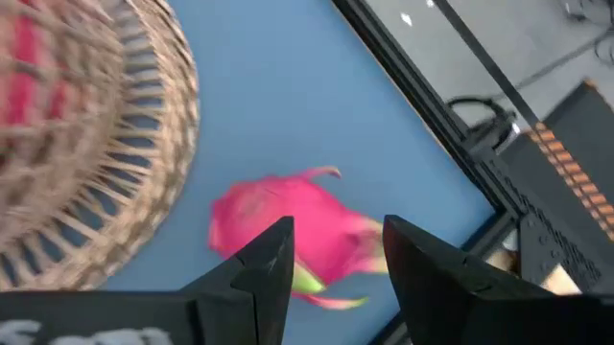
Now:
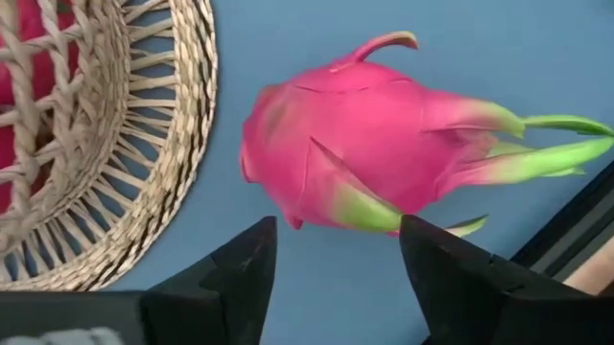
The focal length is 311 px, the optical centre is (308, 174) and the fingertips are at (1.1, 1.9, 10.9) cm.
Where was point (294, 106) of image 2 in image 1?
[263, 204]
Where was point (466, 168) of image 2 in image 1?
[360, 261]
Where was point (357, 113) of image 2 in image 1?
[305, 215]
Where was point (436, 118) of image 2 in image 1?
[350, 226]
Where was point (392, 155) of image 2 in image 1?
[323, 245]
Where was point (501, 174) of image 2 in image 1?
[378, 267]
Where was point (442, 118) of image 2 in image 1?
[353, 227]
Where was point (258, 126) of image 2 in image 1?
[233, 212]
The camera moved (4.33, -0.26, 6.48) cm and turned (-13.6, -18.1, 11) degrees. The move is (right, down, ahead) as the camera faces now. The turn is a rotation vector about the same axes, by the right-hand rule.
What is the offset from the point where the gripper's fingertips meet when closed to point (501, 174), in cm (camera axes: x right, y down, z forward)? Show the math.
In image 1: (378, 267)
Lens distortion: small
Corrected for the turn = (378, 267) rotated by (13.6, 18.1, -11) degrees = (500, 171)
Shift in y = 171 − 174 = -3 px, too small to triangulate
Estimated depth ≈ 14.2 cm
Right of the camera = (x − centre x) × depth ÷ focal length = (501 − 308) × 14.2 ÷ 311 = 8.8 cm
Down from the camera = (y − centre y) × depth ÷ focal length = (174 − 174) × 14.2 ÷ 311 = 0.0 cm
Offset = (right, down, depth) − fingertips = (8.8, 0.0, 14.2) − (1.1, 1.9, 10.9) = (7.7, -1.9, 3.3) cm
If I closed now, would that point be between the fingertips? no
